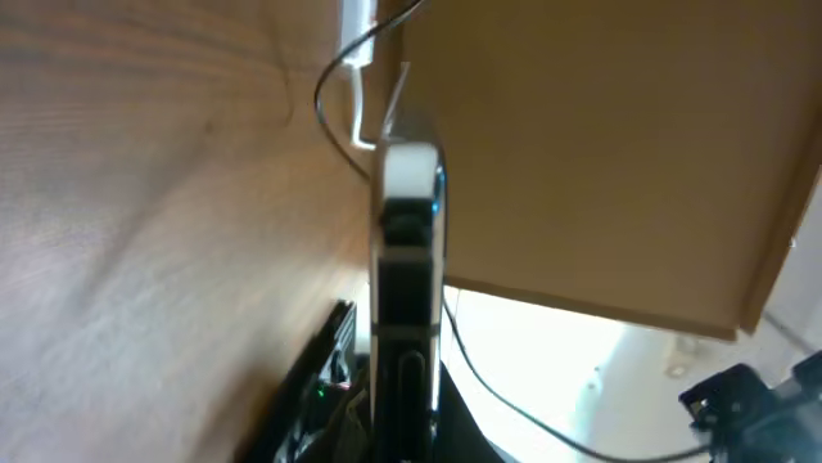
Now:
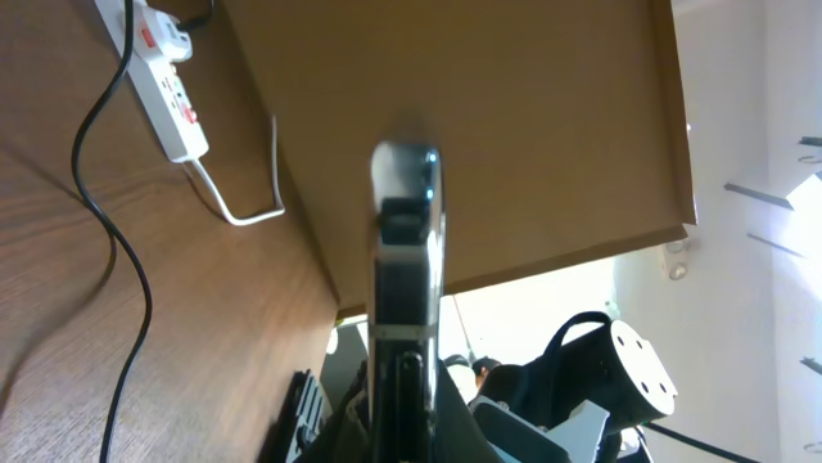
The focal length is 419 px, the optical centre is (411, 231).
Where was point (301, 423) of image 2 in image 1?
[337, 348]
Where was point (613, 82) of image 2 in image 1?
[740, 168]
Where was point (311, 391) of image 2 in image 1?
[348, 323]
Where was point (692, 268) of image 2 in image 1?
[692, 373]
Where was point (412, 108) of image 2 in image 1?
[539, 109]
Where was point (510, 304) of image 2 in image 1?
[506, 328]
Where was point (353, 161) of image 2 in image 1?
[460, 133]
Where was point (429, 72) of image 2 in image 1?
[571, 82]
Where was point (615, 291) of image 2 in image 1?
[609, 362]
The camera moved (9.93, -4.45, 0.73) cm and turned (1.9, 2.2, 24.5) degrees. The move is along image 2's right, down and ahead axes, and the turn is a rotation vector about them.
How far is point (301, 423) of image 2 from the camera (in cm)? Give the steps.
In image 1: (337, 348)
Lens distortion: small
With the camera's turn undone = (337, 348) rotated by (-1.9, -2.2, -24.5) degrees = (379, 387)
Parallax in x = 379 - 301 = 78 px
Pixels from centre = 379 - 411 = -32 px
Depth = (focal length · move right - pixels from centre · move ahead) / parallax = (419 · 9.93 - (-32) · 0.73) / 78 = (4160.67 - (-23.36)) / 78 = 4184.03 / 78 = 53.6 cm
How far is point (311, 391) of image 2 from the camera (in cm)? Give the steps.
In image 1: (348, 323)
Lens distortion: small
With the camera's turn undone = (348, 323) rotated by (-1.9, -2.2, -24.5) degrees = (379, 359)
Parallax in x = 379 - 311 = 68 px
Pixels from centre = 379 - 411 = -32 px
Depth = (focal length · move right - pixels from centre · move ahead) / parallax = (419 · 9.93 - (-32) · 0.73) / 68 = (4160.67 - (-23.36)) / 68 = 4184.03 / 68 = 61.5 cm
